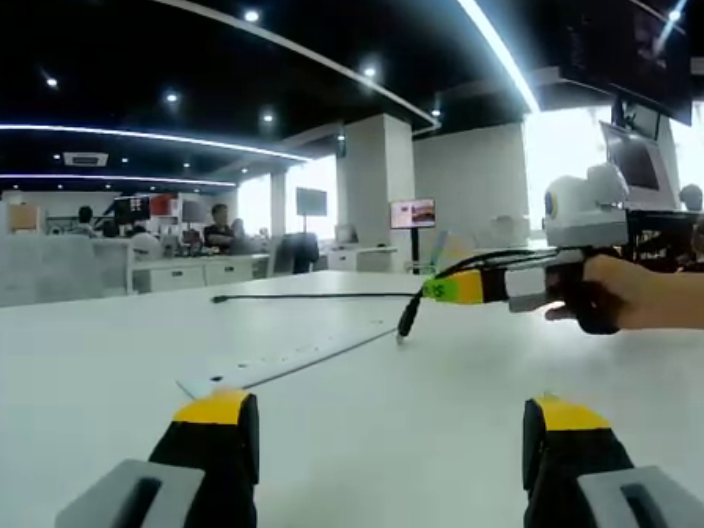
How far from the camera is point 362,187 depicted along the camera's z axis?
15.003 feet

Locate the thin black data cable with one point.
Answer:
[313,296]

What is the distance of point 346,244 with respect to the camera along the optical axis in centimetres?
408.4

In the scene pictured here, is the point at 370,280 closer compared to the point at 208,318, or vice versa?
the point at 208,318

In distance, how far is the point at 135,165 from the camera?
5.51 metres

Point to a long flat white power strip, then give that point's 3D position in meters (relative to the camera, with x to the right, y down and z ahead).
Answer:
(280,363), at (-0.070, 0.097, 0.307)

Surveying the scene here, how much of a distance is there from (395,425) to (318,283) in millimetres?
692

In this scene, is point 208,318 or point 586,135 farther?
point 586,135

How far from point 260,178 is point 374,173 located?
3.24m

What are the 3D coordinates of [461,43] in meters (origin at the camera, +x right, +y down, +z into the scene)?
(1.112, -2.320, 2.790)

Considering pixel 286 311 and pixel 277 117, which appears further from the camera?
pixel 277 117

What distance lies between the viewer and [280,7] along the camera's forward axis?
7.287ft

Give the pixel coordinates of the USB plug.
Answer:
[409, 318]

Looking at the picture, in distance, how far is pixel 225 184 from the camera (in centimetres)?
645.2

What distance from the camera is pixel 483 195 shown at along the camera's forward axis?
482.3 centimetres

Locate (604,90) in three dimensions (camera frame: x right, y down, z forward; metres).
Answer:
(0.635, -0.434, 0.573)

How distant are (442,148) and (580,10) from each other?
16.339 feet

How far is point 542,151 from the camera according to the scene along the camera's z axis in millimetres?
3920

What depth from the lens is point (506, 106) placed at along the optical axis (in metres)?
4.12

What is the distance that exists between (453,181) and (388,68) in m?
2.35
